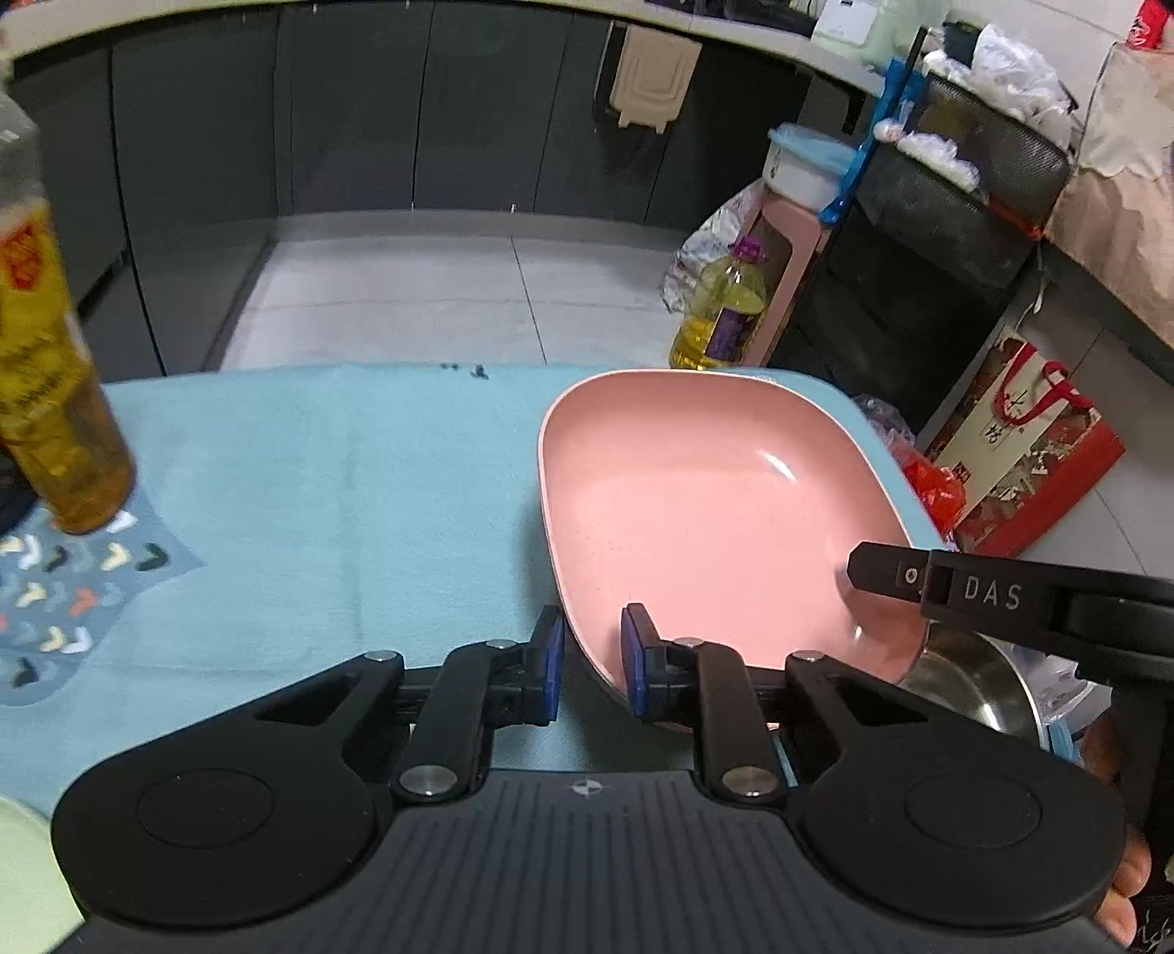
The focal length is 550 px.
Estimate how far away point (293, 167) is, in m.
1.115
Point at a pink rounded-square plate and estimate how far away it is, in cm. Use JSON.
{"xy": [715, 501], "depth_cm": 22.0}
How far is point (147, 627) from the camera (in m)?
0.159
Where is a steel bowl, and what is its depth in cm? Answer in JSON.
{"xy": [963, 674], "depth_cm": 19.9}
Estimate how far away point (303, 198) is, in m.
1.198
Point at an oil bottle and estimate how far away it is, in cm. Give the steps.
Pixel: (727, 303)
Edges: (693, 294), (758, 320)
Apparent size = sqrt((758 - 693)**2 + (320 - 294)**2) = 70 px
Physical size ~ 14.6 cm
Depth = focal length * physical size / apparent size = 550 * 14.6 / 70 = 114.7 cm
